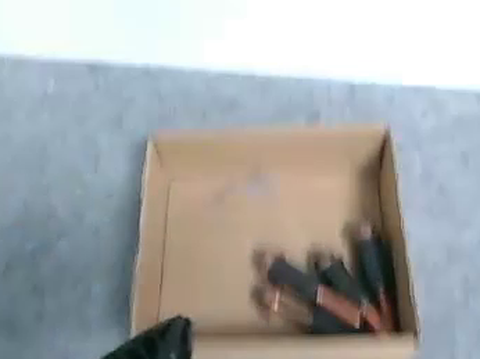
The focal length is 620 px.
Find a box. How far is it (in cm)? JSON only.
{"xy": [226, 193], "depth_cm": 43.3}
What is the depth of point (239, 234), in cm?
41.5
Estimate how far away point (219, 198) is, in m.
0.431
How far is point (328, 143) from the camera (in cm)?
40.6
